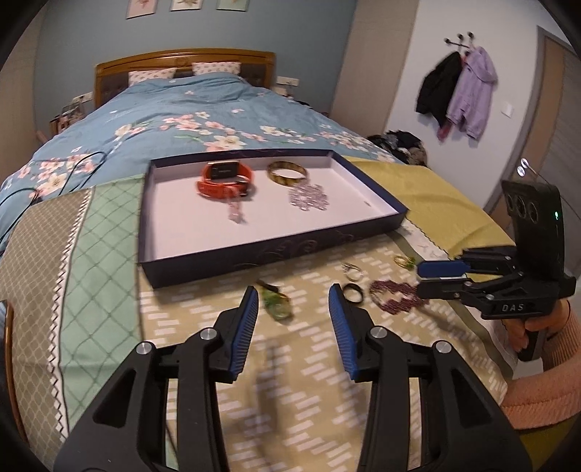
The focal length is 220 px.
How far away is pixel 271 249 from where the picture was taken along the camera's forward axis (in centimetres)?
18.2

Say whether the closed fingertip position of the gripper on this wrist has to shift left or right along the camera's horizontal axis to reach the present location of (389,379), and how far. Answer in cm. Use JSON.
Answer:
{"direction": "right", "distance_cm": 2.9}

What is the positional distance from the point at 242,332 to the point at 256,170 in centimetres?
27.4

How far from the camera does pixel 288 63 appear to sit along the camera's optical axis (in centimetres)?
187.6

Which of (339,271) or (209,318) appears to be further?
(339,271)

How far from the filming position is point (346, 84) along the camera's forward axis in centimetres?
210.3

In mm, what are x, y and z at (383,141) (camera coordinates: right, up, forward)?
(742, 757, 1617)

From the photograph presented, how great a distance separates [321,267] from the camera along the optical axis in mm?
205

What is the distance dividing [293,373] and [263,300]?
0.196 ft

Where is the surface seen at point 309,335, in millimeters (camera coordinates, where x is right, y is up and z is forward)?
(12, -74, 151)

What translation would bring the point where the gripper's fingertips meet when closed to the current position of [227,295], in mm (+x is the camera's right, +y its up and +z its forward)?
(-50, -13, 33)

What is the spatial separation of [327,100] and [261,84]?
0.91 meters

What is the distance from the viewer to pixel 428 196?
15.26 inches

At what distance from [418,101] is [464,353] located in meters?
1.86

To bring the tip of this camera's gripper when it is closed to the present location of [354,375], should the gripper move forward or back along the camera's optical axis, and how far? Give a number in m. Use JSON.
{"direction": "back", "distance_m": 0.066}

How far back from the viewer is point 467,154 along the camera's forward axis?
3.869ft

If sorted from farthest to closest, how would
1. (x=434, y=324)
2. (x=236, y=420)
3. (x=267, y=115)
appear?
(x=267, y=115) > (x=434, y=324) > (x=236, y=420)

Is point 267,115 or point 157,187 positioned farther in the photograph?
point 267,115

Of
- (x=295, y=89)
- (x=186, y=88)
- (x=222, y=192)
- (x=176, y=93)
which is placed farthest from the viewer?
(x=295, y=89)

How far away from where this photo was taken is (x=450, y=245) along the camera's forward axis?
0.28 m

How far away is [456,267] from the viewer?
18.3 cm

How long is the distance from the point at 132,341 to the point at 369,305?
0.19 meters

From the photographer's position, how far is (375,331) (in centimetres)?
7.7

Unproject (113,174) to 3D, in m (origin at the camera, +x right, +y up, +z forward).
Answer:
(-0.382, 0.127, 0.351)

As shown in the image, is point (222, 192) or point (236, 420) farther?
point (222, 192)

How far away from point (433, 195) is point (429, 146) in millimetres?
1490

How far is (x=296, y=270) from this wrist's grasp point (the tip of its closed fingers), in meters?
0.07
